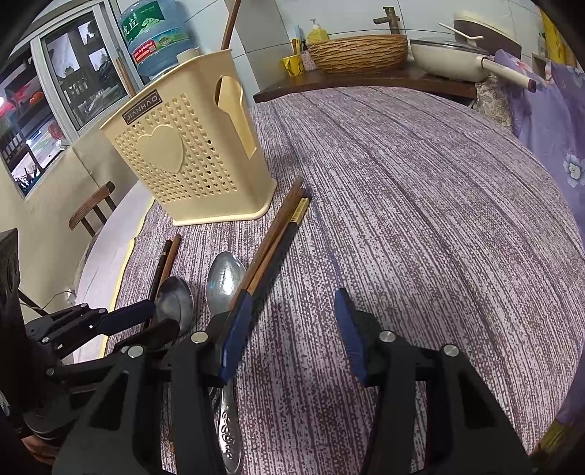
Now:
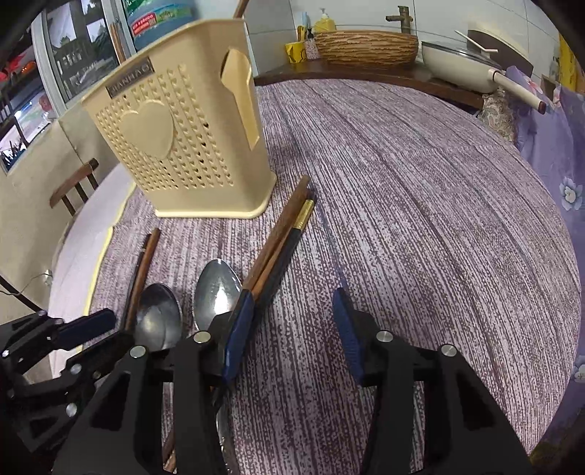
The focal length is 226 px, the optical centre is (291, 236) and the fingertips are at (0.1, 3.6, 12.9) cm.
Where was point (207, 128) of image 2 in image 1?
[210, 144]
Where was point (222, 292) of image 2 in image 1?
[230, 279]
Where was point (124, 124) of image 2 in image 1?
[141, 146]
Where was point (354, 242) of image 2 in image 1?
[344, 229]
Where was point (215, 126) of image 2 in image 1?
[217, 142]
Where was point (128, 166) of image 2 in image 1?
[146, 182]
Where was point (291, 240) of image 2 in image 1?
[289, 233]
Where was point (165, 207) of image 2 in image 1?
[181, 216]
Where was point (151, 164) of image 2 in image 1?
[167, 178]
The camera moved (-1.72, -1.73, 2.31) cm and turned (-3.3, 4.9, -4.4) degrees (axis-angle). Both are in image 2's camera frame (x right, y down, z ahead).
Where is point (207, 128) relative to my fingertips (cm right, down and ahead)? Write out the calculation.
Same point in image 1: (210, 144)
Lens distortion: large, but it has little effect on this depth
Without the rotation = (210, 144) rotated by (3.3, -4.9, 4.4) degrees = (193, 118)
Disparity in x = 193 − 207 = -14 px
Pixels from centre = 193 − 291 = -98 px
Depth = (focal length × move right − pixels from centre × move ahead) ÷ disparity = (226 × (-1.72) − (-98) × 2.31) ÷ (-14) = (-388.72 − (-226.38)) ÷ (-14) = -162.34 ÷ (-14) = 11.6 cm
Right of the camera ≈ -5.0 cm
Down from the camera ≈ -6.5 cm
From the fingertips = (right, down, depth) − fingertips = (-5.0, -6.5, 11.6) − (0.1, 3.6, 12.9) = (-5.1, -10.1, -1.3) cm
Between the fingers? no
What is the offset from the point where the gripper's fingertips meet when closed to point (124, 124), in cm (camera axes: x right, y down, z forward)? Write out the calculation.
Same point in image 1: (141, 146)
Lens distortion: too large to triangulate
Estimated depth ≈ 12.0 cm
Right of the camera ≈ -12.7 cm
Down from the camera ≈ -8.6 cm
From the fingertips = (right, down, depth) − fingertips = (-12.7, -8.6, 12.0) − (0.1, 3.6, 12.9) = (-12.8, -12.2, -0.9) cm
Between the fingers? no
